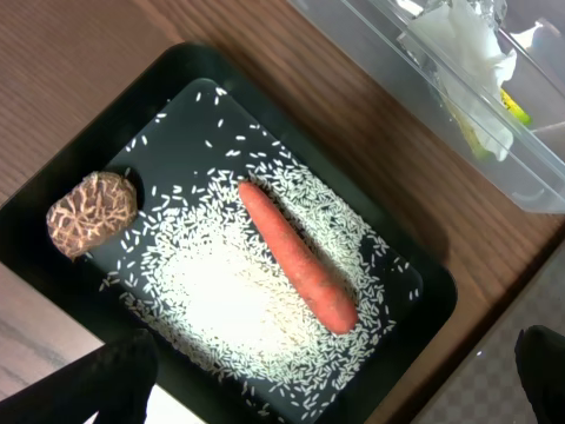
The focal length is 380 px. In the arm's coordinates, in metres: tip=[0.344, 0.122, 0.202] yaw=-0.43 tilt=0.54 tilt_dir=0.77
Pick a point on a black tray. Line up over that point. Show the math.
Black tray: pixel (65, 280)
Where the gripper would land: (280, 268)
Gap right in the image ≈ -0.148 m
Gap up in the image ≈ -0.008 m
Image right, in the arm's axes = (cos(yaw), sin(yaw)) = (cos(-0.43), sin(-0.43)) = (0.909, -0.417)
Image up, in the arm's axes = (-sin(yaw), cos(yaw)) = (0.417, 0.909)
Move = gap right × image right + gap up × image up = -0.148 × (0.909, -0.417) + (-0.008) × (0.417, 0.909) = (-0.138, 0.054) m
Target = tip + move = (0.344, 0.122) + (-0.138, 0.054) = (0.206, 0.176) m
Distance to move = √((-0.138)² + 0.054²) = 0.148 m
Already lined up (within 0.02 m)? 0.148 ≥ 0.02, so no
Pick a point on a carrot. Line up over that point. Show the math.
Carrot: pixel (318, 287)
Where the gripper would land: (280, 268)
Gap right in the image ≈ 0.027 m
Gap up in the image ≈ -0.013 m
Image right, in the arm's axes = (cos(yaw), sin(yaw)) = (cos(-0.43), sin(-0.43)) = (0.909, -0.417)
Image up, in the arm's axes = (-sin(yaw), cos(yaw)) = (0.417, 0.909)
Move = gap right × image right + gap up × image up = 0.027 × (0.909, -0.417) + (-0.013) × (0.417, 0.909) = (0.019, -0.023) m
Target = tip + move = (0.344, 0.122) + (0.019, -0.023) = (0.363, 0.099) m
Distance to move = √(0.019² + (-0.023)²) = 0.030 m
Already lined up (within 0.02 m)? 0.030 ≥ 0.02, so no
